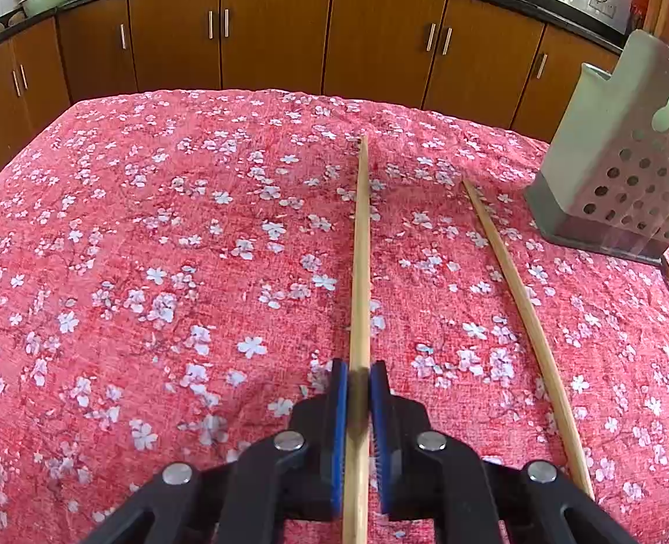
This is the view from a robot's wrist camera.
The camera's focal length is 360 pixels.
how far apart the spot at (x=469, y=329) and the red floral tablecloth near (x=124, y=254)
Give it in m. It's about 0.170 m.
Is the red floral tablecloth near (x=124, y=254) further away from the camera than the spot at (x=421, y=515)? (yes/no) Yes
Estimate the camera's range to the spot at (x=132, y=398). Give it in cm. 11.5 cm, roughly.
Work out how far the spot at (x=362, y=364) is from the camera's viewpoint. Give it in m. 0.129 m or so.
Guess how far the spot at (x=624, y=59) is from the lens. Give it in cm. 11.0 cm or so.
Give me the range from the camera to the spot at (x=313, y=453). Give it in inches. Somewhere near 3.0 in.
